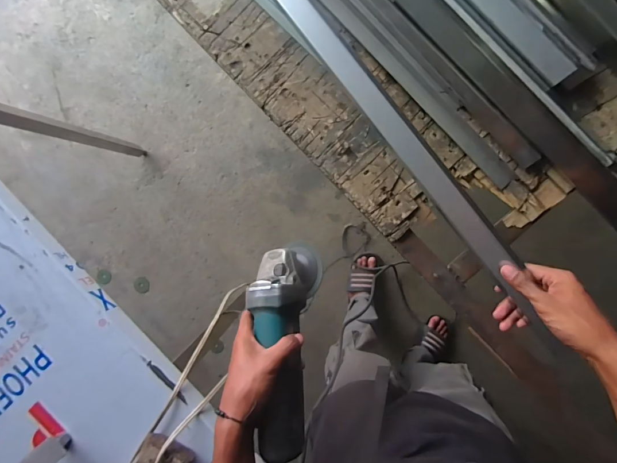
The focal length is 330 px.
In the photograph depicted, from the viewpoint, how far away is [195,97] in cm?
131.7

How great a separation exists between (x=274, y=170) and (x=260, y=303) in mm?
944

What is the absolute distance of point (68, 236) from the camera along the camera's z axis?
4.711 feet

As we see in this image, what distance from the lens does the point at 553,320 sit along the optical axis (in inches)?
15.77

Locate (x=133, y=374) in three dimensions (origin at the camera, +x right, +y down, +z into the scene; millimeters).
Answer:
(-283, 231, 531)

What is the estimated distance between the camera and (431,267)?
0.526 m

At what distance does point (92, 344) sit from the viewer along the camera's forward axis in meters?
0.531

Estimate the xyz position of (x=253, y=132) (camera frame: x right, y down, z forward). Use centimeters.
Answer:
(-21.5, -38.7, 129.4)

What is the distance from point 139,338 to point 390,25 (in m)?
0.614

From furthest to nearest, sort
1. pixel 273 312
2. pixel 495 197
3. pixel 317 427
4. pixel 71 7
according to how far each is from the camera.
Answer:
pixel 71 7, pixel 317 427, pixel 495 197, pixel 273 312

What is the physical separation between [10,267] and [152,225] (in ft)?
2.888

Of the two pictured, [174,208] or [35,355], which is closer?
[35,355]

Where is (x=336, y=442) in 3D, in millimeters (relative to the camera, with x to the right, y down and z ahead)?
(42, 323, 517)

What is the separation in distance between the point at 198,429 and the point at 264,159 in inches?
39.00

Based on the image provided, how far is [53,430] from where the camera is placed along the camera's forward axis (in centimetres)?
55.1

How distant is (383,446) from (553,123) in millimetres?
494

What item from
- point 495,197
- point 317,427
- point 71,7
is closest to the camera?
point 495,197

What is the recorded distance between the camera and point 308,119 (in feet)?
1.676

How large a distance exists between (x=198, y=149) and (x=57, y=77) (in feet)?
2.142

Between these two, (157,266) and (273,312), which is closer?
(273,312)

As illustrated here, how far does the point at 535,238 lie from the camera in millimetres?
1189

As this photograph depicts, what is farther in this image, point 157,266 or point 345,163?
point 157,266

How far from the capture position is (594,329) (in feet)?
1.229
